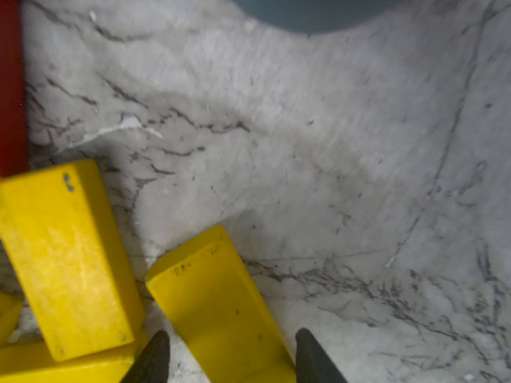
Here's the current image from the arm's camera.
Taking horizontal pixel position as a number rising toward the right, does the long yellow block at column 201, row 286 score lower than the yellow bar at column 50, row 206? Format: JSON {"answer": "no"}
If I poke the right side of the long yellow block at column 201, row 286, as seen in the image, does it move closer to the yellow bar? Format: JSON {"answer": "yes"}
